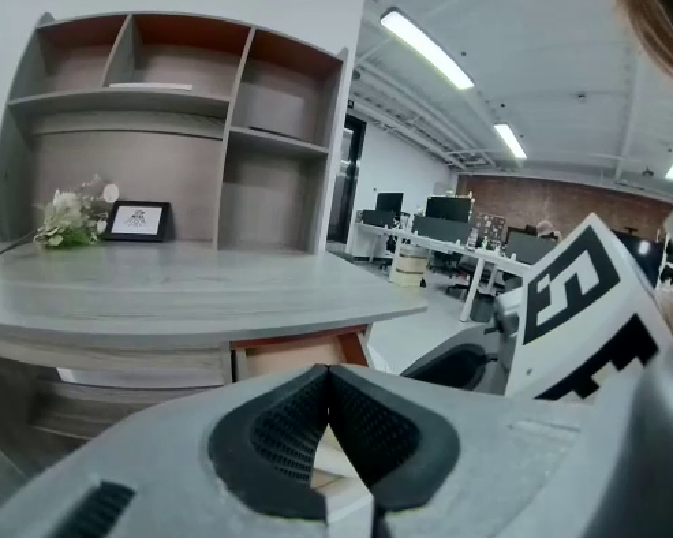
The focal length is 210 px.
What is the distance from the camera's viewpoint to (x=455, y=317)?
2210mm

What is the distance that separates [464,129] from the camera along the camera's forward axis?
308.5cm

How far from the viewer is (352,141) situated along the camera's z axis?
3.520 metres

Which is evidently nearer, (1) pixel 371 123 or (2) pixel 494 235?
(2) pixel 494 235

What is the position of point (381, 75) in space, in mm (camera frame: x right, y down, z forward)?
(607, -2487, 2039)

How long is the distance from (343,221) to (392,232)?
4.320 ft

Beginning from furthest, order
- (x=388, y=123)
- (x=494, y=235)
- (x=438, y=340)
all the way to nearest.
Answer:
(x=388, y=123) → (x=494, y=235) → (x=438, y=340)

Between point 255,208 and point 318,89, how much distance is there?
43.2cm

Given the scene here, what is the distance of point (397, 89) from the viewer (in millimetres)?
2300

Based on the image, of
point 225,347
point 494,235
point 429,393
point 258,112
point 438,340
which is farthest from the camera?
point 494,235

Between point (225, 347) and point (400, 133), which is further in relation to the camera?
point (400, 133)

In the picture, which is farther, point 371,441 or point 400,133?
point 400,133

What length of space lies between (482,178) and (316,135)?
577.5 cm

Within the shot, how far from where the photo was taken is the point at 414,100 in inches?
98.23

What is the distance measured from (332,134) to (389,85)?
2914 millimetres

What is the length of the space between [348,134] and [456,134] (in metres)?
2.106

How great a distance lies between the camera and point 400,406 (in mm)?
63

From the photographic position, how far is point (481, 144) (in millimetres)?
3433

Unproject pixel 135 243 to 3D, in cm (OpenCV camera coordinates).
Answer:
(-46.9, -5.8, 36.2)

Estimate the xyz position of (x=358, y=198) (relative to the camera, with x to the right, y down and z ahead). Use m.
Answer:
(0.433, -1.377, 3.898)

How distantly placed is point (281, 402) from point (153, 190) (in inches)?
24.53

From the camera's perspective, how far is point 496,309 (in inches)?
4.80

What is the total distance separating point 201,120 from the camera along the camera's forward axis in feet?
1.314
